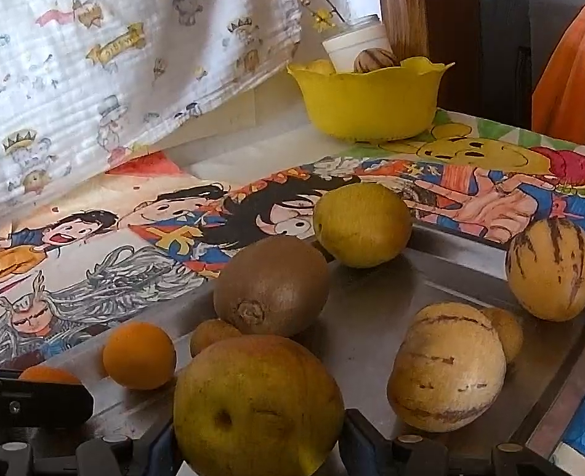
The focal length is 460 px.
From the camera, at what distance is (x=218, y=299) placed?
0.733 feet

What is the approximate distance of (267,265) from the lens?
22.0cm

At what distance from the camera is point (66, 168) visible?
427 millimetres

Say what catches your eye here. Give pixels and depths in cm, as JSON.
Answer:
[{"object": "tray", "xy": [560, 377], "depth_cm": 17.2}, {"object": "bowl", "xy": [372, 100], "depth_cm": 51.0}, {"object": "pear", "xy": [258, 411], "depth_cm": 10.2}]

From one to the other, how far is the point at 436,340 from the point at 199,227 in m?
0.262

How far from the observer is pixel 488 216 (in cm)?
34.1

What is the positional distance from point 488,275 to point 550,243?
0.227ft

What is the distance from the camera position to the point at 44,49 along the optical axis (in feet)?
1.218

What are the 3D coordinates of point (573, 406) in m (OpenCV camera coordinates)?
(0.112, 0.061, 0.148)

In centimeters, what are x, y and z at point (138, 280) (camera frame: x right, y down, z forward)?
(-10.3, 2.7, 29.8)

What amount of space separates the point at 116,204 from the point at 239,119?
8.47 inches

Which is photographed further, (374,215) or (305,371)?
(374,215)

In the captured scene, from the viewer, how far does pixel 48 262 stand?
35.5 cm

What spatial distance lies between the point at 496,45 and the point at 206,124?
0.565m

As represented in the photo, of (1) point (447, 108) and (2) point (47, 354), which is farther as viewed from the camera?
(1) point (447, 108)

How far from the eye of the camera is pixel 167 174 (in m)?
0.516

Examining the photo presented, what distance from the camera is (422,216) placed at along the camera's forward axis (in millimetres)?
364

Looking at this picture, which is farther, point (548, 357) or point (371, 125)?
point (371, 125)
